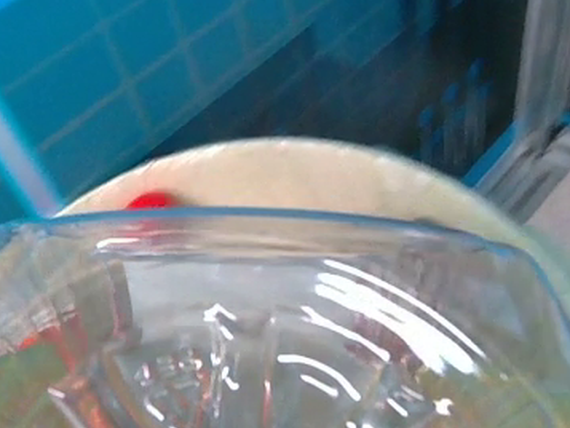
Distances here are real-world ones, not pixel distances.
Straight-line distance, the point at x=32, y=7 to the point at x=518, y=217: 53.2 cm.
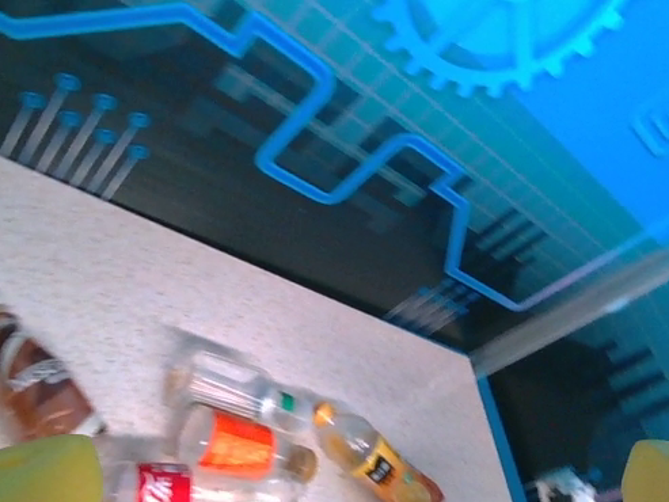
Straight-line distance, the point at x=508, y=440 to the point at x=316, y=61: 78.5 cm.
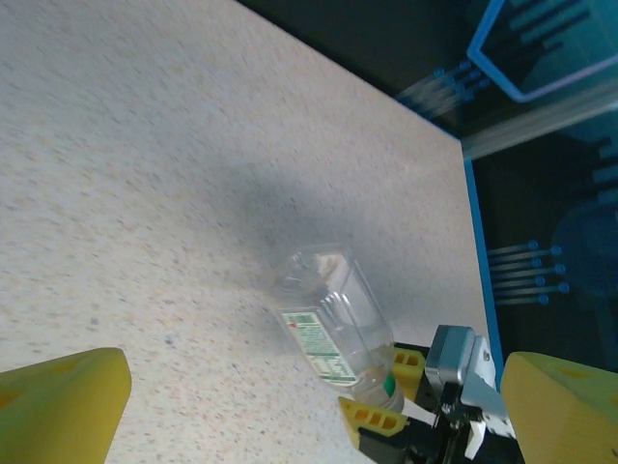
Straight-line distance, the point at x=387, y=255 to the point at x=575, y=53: 46.0 cm.
